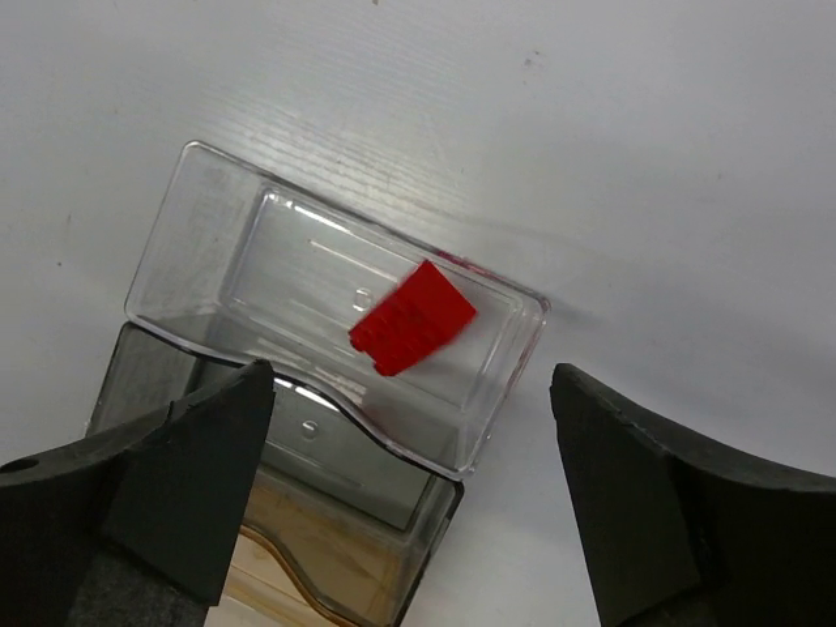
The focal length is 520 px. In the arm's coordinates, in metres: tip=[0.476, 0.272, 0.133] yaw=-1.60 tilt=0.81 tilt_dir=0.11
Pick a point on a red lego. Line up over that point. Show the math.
Red lego: pixel (425, 312)
Spot straight below the gripper: (446, 336)
Offset right in the picture ≈ -0.010 m
Offset up in the picture ≈ 0.011 m
Picture right, in the arm's axes = (cos(yaw), sin(yaw)) = (cos(-1.60), sin(-1.60)) = (-0.029, -1.000)
Picture up, in the arm's axes = (-sin(yaw), cos(yaw)) = (1.000, -0.029)
Move = offset right × picture right + offset up × picture up = -0.010 × (-0.029, -1.000) + 0.011 × (1.000, -0.029) = (0.011, 0.010) m
Goal = tip + move = (0.476, 0.272) + (0.011, 0.010) = (0.487, 0.282) m
Distance to move = √(0.011² + 0.010²) = 0.015 m
Lined up before moving (within 0.02 m)? 0.015 < 0.02, so yes
